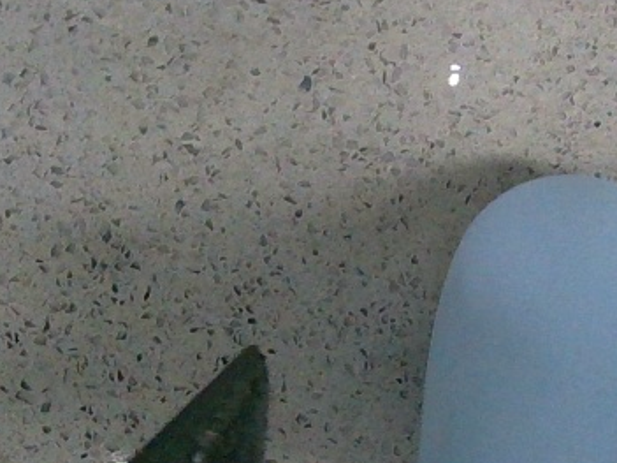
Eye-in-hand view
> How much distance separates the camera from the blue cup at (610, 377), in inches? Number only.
3.1
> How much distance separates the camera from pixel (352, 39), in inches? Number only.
7.4
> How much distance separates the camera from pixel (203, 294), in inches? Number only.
7.0
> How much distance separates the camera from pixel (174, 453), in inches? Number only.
3.0
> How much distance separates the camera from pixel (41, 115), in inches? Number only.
7.0
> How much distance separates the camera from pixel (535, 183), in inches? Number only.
7.1
